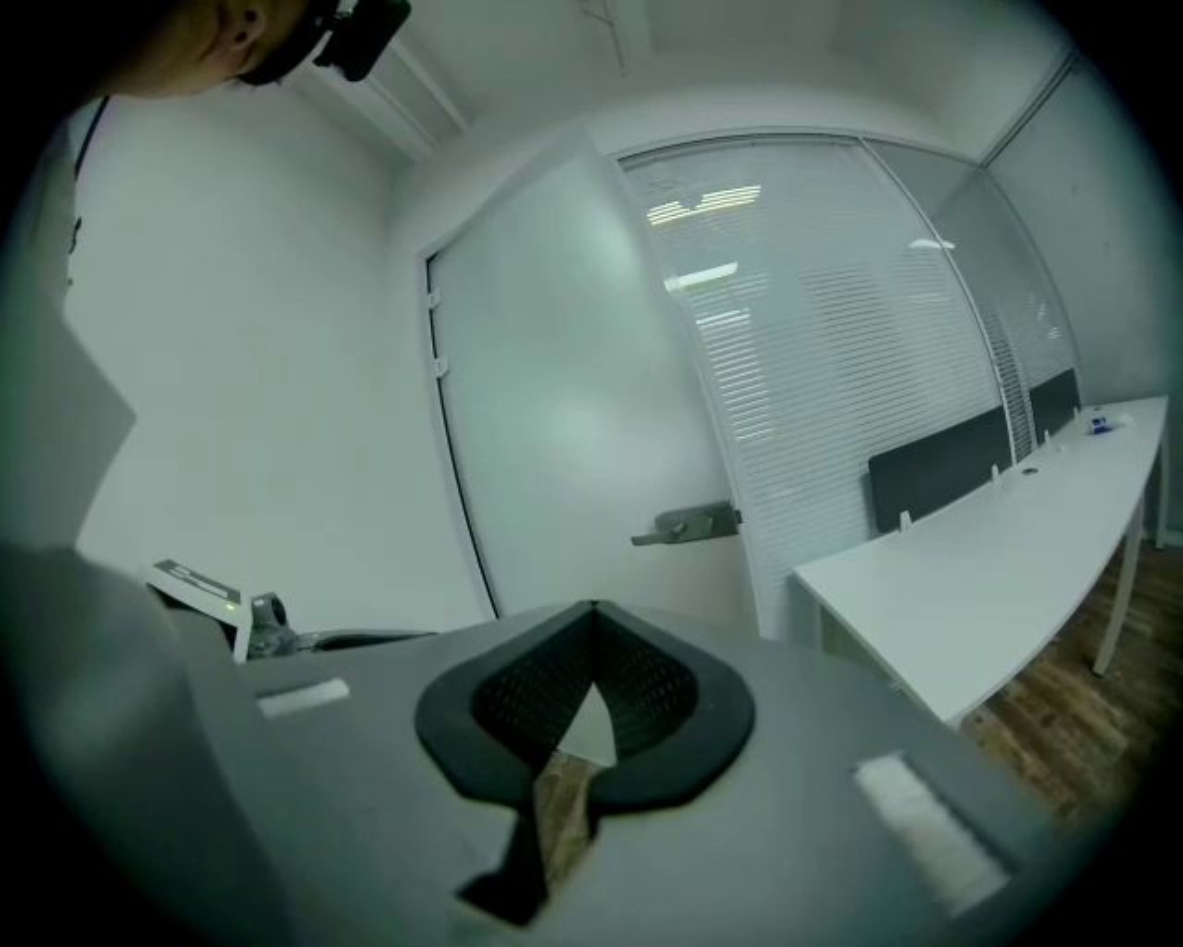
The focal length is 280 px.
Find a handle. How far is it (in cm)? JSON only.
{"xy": [688, 526], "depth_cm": 75.9}
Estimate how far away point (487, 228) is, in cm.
91.7
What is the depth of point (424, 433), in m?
0.944
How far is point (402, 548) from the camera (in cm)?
84.3
